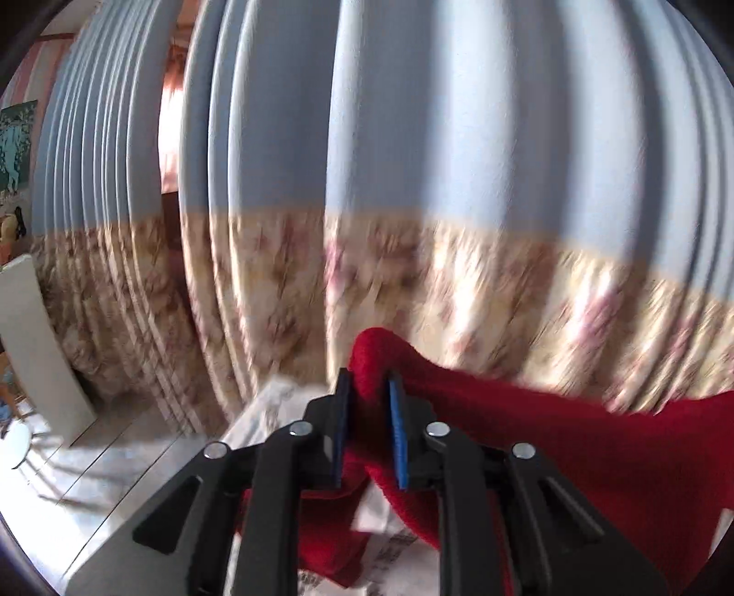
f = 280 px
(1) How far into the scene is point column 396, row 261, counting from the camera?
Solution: 51.8 cm
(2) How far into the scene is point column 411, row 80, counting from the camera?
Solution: 35.9 cm
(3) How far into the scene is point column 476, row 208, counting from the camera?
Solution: 38.6 cm
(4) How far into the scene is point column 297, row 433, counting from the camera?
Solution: 7.5 cm
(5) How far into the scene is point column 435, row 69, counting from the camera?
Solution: 34.7 cm
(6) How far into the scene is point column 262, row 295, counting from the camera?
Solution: 53.1 cm
